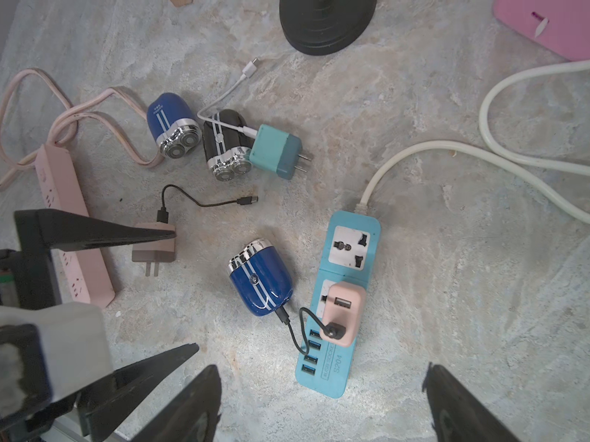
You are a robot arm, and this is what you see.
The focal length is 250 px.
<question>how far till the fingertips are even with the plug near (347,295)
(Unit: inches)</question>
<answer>3.3</answer>
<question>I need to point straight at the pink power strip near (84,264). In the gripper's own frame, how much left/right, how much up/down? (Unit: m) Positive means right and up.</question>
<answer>(-0.300, -0.081)</answer>
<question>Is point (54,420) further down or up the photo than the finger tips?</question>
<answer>down</answer>
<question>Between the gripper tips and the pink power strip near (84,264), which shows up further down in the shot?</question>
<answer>the gripper tips</answer>
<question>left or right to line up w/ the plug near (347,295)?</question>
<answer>right</answer>
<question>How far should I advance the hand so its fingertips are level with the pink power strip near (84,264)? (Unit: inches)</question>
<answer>7.7</answer>
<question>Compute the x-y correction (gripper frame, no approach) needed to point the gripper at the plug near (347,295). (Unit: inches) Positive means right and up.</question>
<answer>(0.7, -1.3)</answer>
